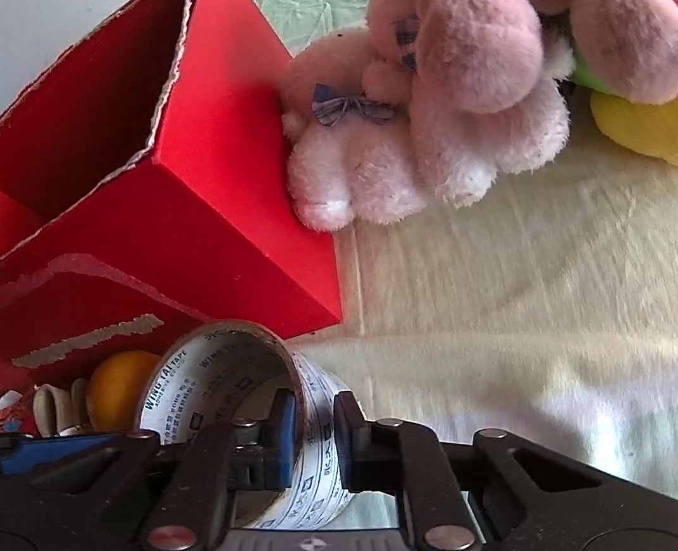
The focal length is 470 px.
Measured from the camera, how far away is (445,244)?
19.8cm

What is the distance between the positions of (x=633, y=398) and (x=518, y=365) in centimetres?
4.5

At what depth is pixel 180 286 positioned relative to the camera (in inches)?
7.20

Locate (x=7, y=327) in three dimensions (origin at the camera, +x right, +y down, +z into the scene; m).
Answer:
(-0.168, 0.026, 0.196)

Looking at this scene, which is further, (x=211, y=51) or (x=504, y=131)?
(x=211, y=51)

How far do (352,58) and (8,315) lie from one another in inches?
7.92

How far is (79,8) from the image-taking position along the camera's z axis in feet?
1.838

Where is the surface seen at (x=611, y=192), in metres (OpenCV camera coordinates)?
(0.114, -0.035, 0.172)

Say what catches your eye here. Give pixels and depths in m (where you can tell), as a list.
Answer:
- pink plush toys [442, 83]
- big open red cardboard box [137, 216]: 0.146 m

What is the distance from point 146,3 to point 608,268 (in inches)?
10.22

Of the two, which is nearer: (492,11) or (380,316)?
(492,11)

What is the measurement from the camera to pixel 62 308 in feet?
0.619

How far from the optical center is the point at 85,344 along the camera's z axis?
21.8 cm

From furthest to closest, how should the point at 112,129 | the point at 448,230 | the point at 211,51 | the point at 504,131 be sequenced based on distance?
the point at 112,129
the point at 448,230
the point at 211,51
the point at 504,131

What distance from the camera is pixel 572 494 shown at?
0.202ft

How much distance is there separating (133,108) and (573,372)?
289mm

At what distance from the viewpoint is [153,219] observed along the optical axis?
0.148 m

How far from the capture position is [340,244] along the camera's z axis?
0.227 metres
